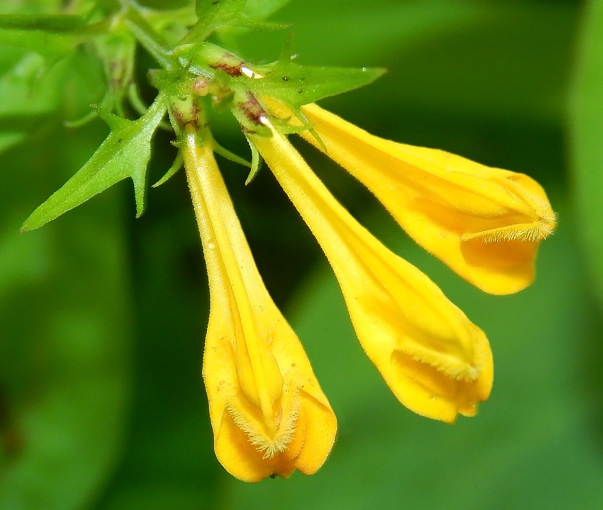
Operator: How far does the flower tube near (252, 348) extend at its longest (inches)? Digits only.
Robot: 0.6
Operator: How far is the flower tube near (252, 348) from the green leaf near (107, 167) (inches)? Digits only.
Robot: 0.4
